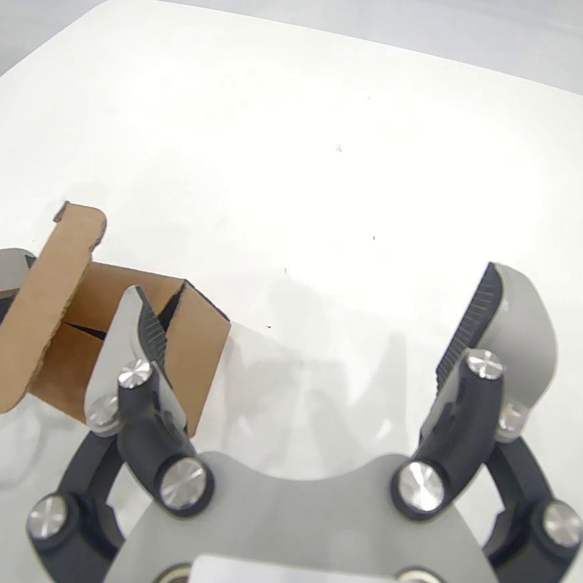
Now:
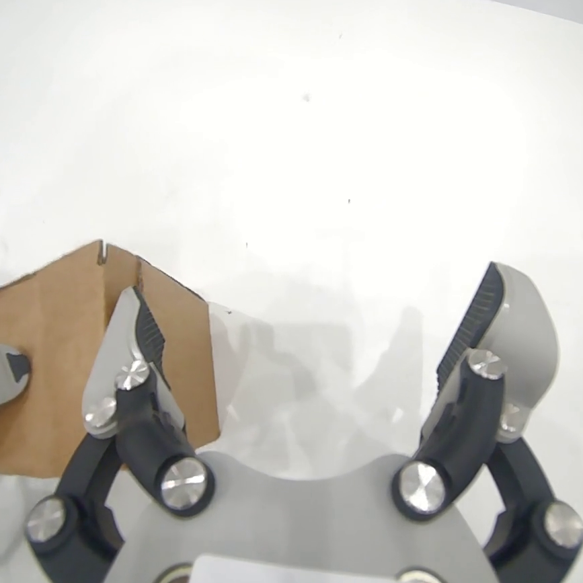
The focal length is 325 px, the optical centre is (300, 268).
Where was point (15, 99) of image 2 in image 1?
[81, 130]
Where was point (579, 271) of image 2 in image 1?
[570, 309]
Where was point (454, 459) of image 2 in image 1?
on the gripper
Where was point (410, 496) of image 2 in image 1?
on the gripper
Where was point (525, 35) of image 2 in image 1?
[527, 103]
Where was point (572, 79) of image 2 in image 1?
[568, 143]
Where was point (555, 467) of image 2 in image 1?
[547, 476]
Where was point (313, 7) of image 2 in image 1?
[344, 71]
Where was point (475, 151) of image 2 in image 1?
[481, 202]
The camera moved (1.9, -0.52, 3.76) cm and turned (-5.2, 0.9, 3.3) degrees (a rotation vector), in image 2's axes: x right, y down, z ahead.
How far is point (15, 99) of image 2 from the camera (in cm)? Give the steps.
In image 1: (81, 130)
Lens distortion: too large to triangulate
Depth by eye: about 30.2 cm
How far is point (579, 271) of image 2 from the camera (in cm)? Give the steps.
In image 1: (570, 309)
Lens distortion: small
Without the rotation = (570, 309) rotated by (5.2, -0.9, -3.3) degrees = (561, 264)
Shift in x = 561 - 579 = -18 px
Pixels from centre = 561 - 300 = 261 px
Depth = (focal length * move right - pixels from centre * move ahead) / shift = (325 * 1.9 - 261 * 3.76) / (-18) = (617.5 - 981.36) / (-18) = -363.86 / (-18) = 20.2 cm
